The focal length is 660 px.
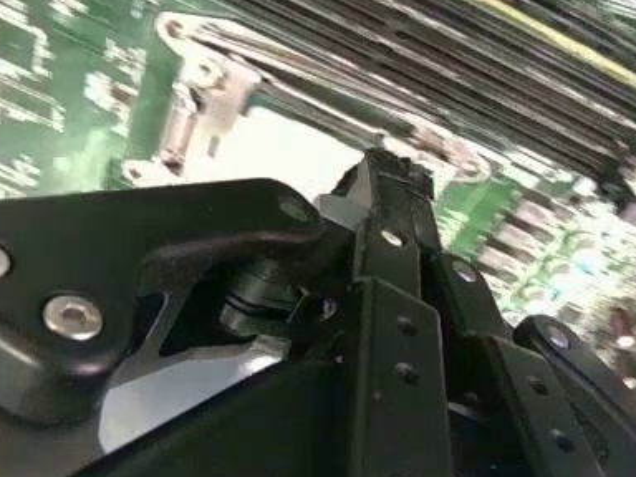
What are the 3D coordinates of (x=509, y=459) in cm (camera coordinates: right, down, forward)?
(2.4, 2.8, 8.2)

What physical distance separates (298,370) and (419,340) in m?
0.017

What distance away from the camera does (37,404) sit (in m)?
0.068

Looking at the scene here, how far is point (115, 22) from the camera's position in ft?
0.614

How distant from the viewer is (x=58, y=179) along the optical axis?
231mm

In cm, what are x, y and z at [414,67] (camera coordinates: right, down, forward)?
(2.6, -4.6, 17.5)

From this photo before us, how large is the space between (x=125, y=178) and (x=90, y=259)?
5.97 inches

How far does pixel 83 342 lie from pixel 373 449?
0.104 ft

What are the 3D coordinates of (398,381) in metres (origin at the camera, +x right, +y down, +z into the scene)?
(0.010, 0.017, 0.079)

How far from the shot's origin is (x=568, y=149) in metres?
0.178

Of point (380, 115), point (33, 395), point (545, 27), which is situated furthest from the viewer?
point (380, 115)

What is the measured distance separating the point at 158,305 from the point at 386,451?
42 millimetres

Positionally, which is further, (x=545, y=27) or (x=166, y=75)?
(x=166, y=75)

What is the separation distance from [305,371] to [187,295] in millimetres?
24

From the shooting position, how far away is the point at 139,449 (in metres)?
0.065

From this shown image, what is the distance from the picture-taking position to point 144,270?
8.4 centimetres

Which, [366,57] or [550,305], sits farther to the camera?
[550,305]

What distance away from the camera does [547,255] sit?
0.209 m

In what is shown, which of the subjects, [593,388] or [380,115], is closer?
[593,388]

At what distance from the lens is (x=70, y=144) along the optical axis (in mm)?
220

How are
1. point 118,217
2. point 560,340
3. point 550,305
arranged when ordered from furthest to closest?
point 550,305 > point 560,340 > point 118,217

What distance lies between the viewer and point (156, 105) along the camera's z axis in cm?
20.2
